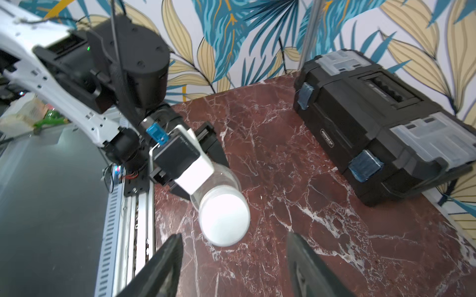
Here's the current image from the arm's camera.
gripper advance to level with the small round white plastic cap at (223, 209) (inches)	1.0
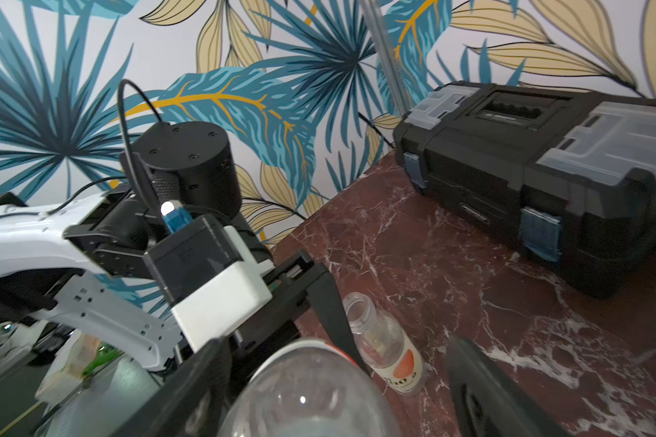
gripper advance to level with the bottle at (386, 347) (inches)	6.1
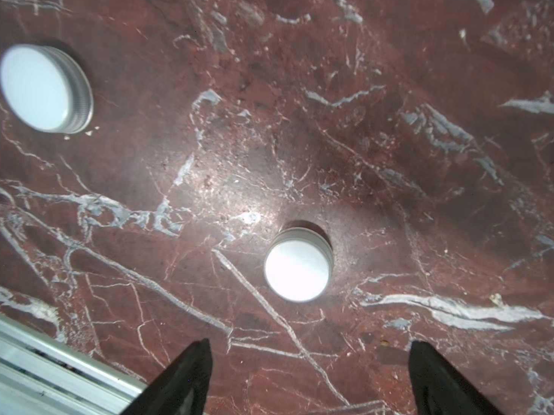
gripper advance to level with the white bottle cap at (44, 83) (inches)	3.1
